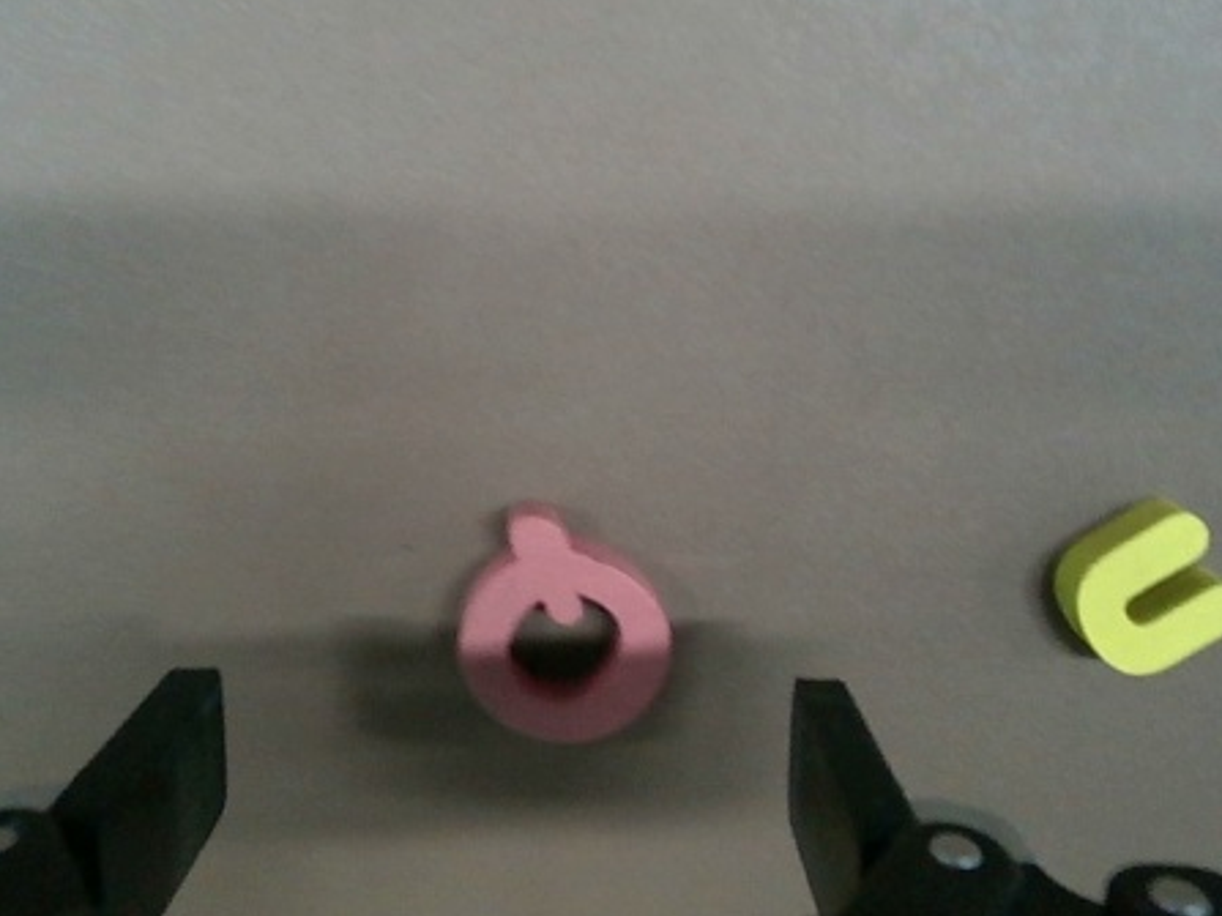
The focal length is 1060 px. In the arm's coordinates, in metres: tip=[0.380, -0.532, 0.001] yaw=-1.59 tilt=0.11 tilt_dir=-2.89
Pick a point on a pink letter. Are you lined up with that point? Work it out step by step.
Pink letter: at (559, 632)
Where the gripper would land: (508, 727)
Gap right in the picture ≈ 0.008 m
Gap up in the picture ≈ 0.013 m
Picture right, in the arm's axes = (cos(yaw), sin(yaw)) = (cos(-1.59), sin(-1.59)) = (-0.019, -1.000)
Picture up, in the arm's axes = (-sin(yaw), cos(yaw)) = (1.000, -0.019)
Move = gap right × picture right + gap up × picture up = 0.008 × (-0.019, -1.000) + 0.013 × (1.000, -0.019) = (0.013, -0.008) m
Target = tip + move = (0.380, -0.532) + (0.013, -0.008) = (0.393, -0.540) m
Distance to move = √(0.013² + (-0.008)²) = 0.015 m
Lined up (within 0.02 m)? 0.015 < 0.02, so yes
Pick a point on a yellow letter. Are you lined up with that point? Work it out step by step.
Yellow letter: at (1152, 589)
Where the gripper would land: (508, 727)
Gap right in the picture ≈ 0.104 m
Gap up in the picture ≈ 0.018 m
Picture right, in the arm's axes = (cos(yaw), sin(yaw)) = (cos(-1.59), sin(-1.59)) = (-0.019, -1.000)
Picture up, in the arm's axes = (-sin(yaw), cos(yaw)) = (1.000, -0.019)
Move = gap right × picture right + gap up × picture up = 0.104 × (-0.019, -1.000) + 0.018 × (1.000, -0.019) = (0.016, -0.104) m
Target = tip + move = (0.380, -0.532) + (0.016, -0.104) = (0.396, -0.636) m
Distance to move = √(0.016² + (-0.104)²) = 0.105 m
Lined up (within 0.02 m)? 0.105 ≥ 0.02, so no
